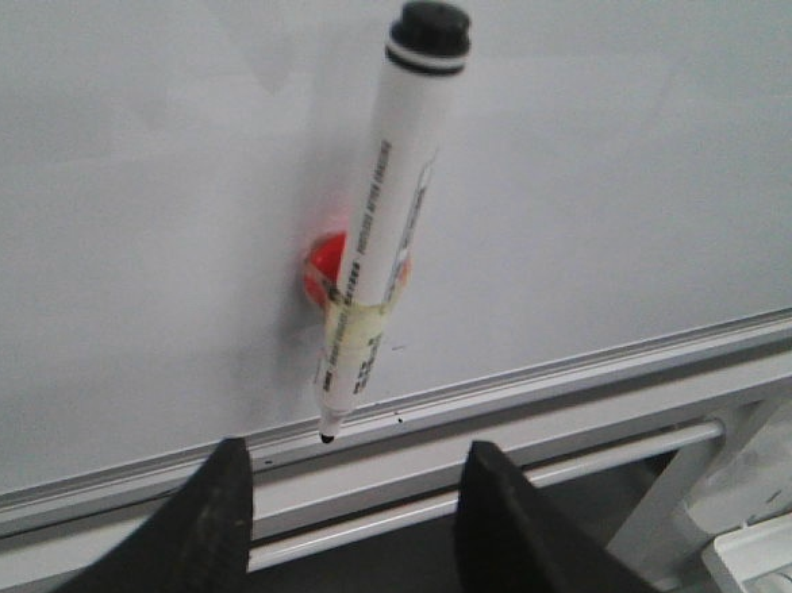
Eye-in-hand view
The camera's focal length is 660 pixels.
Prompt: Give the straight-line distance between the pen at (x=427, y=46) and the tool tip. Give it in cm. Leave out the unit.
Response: 8.1

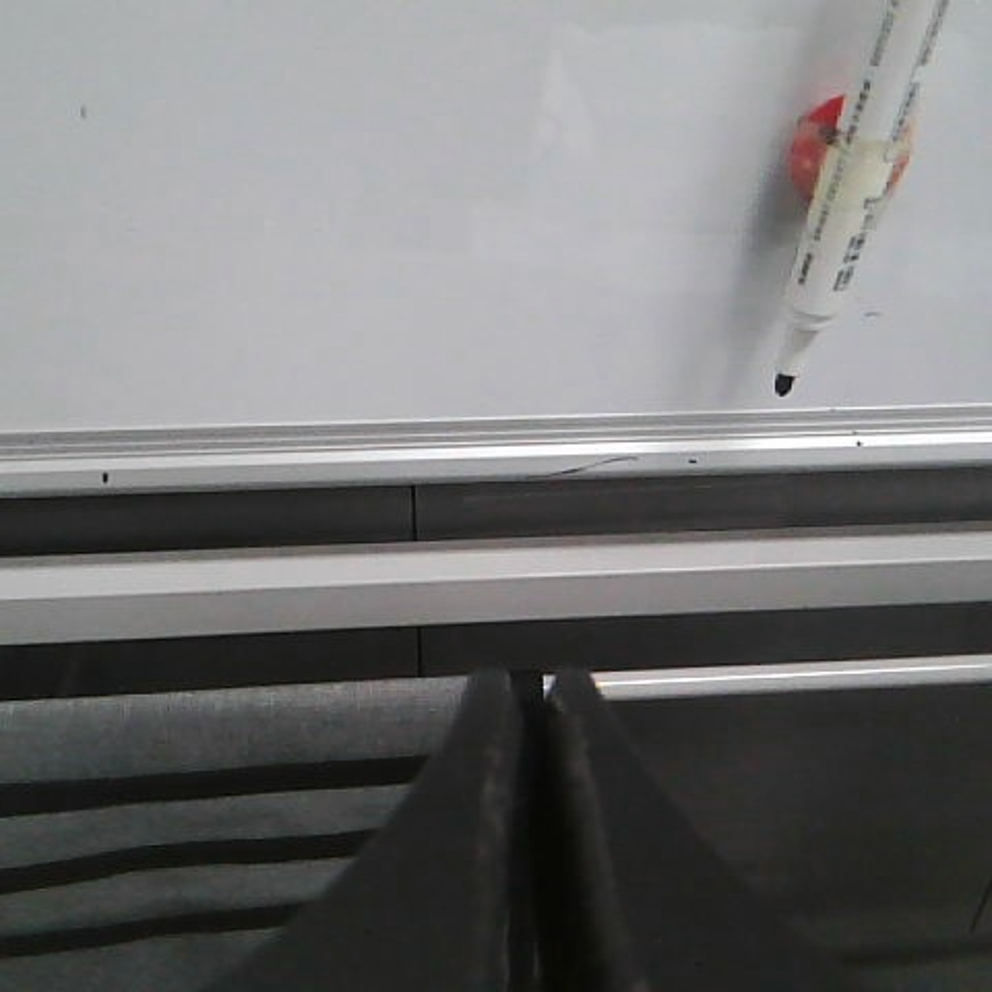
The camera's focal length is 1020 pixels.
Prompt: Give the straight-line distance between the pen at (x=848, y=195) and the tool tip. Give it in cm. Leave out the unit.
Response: 16.7

